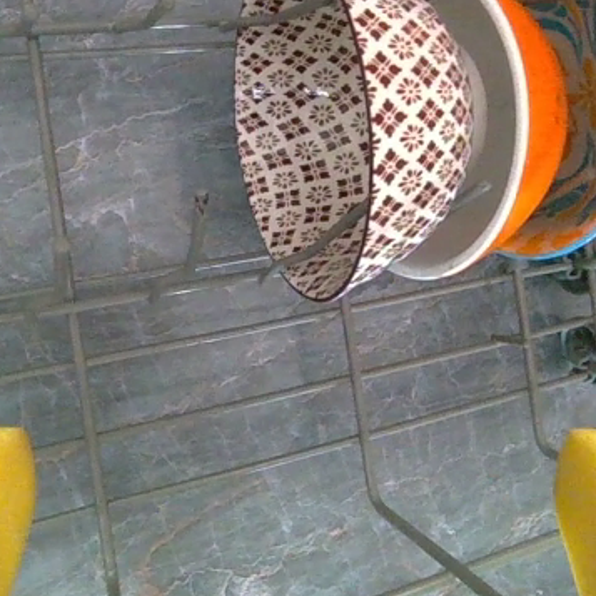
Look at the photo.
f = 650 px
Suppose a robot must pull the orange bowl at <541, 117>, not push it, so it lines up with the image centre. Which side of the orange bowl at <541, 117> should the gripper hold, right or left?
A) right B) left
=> B
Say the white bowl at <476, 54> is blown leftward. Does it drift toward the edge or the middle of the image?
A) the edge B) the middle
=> B
